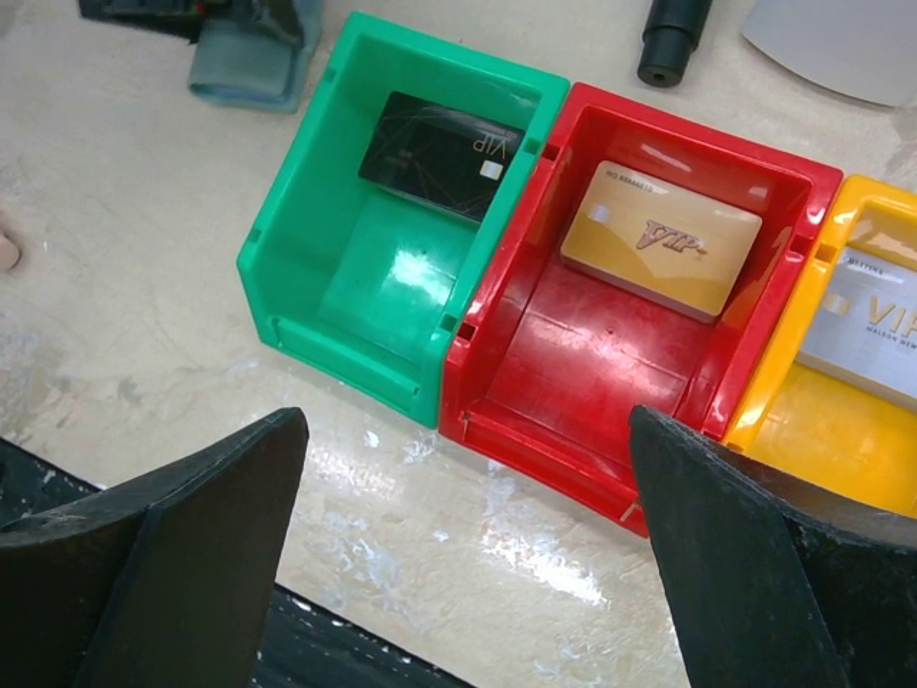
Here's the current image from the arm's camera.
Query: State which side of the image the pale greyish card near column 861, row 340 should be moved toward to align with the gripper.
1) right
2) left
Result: 2)
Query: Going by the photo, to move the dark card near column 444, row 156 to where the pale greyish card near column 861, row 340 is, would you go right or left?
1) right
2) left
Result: 1)
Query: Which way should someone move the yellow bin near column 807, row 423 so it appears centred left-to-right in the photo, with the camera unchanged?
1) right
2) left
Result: 2)
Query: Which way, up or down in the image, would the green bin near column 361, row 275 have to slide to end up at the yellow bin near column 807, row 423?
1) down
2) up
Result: 1)
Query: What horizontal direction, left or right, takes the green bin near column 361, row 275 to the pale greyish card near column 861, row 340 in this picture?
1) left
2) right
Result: 2)
